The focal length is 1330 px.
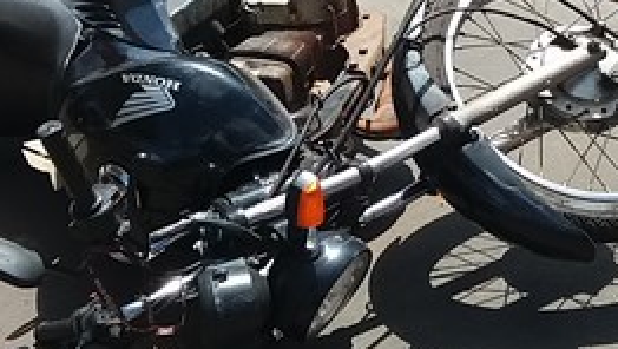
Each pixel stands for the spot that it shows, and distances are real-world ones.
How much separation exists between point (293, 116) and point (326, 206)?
42cm

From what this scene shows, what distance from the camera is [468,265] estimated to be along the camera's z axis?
3.51m

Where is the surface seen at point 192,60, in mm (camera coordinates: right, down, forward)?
(-288, -283, 3291)

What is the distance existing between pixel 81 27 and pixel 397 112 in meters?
0.89

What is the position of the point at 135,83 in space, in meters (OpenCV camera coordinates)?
(-0.42, -0.22, 3.25)

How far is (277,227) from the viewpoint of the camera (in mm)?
2969

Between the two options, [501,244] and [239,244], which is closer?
[239,244]

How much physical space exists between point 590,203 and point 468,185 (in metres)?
0.31

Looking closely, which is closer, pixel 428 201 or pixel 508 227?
pixel 508 227

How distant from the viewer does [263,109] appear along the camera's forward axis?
3239mm

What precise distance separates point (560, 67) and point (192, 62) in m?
0.92

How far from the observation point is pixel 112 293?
3.51 m

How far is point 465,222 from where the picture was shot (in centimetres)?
370

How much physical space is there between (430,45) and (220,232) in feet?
3.02

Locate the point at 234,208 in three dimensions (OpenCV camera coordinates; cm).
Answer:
(-17, 8, 303)

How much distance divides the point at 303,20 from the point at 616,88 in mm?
940

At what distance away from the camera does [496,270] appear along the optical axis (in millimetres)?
3479

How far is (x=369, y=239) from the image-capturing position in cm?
360

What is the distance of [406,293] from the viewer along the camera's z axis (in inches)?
135

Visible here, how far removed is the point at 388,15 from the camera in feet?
16.1
